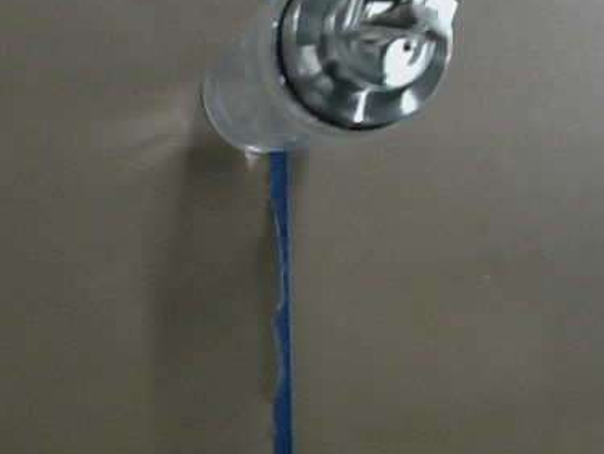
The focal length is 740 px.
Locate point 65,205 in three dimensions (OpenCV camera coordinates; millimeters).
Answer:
(-109, -11, 355)

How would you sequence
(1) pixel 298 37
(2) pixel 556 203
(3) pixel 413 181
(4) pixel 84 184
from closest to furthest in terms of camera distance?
(1) pixel 298 37 < (4) pixel 84 184 < (3) pixel 413 181 < (2) pixel 556 203

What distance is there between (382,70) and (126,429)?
0.770 feet

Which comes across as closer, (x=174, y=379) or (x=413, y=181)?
(x=174, y=379)

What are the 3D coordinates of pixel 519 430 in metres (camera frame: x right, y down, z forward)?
(0.127, 0.119, 0.436)

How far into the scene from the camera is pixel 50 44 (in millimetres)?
347

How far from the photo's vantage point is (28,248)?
0.352m

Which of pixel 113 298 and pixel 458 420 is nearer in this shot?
pixel 113 298

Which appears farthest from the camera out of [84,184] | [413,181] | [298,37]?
[413,181]

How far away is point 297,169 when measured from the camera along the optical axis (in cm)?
38.4

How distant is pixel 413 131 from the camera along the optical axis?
1.315 ft

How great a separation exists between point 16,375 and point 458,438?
233mm

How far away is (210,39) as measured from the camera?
366mm

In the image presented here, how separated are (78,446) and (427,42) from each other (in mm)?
259

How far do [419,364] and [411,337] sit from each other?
1.6 centimetres

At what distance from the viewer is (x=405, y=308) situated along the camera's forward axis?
408 millimetres

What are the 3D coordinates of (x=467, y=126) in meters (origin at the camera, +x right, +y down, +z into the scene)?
(0.093, -0.056, 0.410)

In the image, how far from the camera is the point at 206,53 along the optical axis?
14.43 inches

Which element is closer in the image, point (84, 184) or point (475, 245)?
point (84, 184)

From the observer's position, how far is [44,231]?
1.160 ft

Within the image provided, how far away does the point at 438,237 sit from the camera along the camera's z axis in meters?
0.411

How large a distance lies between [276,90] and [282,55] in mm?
15

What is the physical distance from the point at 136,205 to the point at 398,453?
19.5 centimetres
